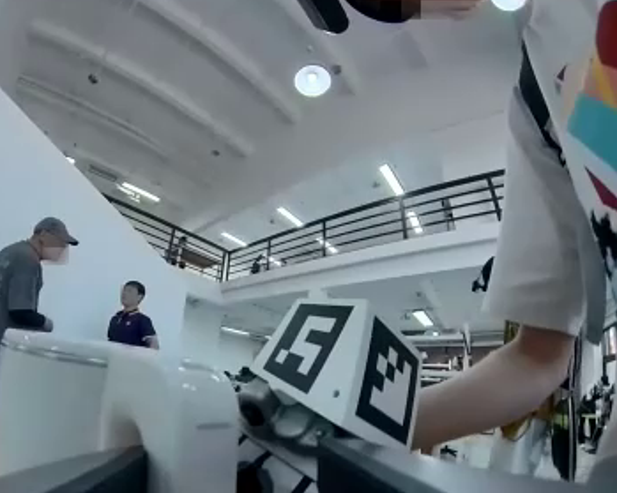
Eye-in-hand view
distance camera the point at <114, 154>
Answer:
585.7 cm.
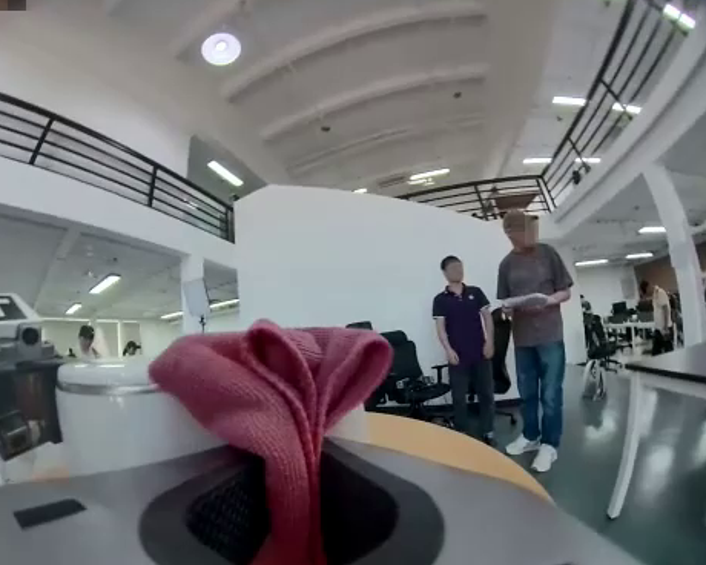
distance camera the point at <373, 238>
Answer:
310.3 cm.
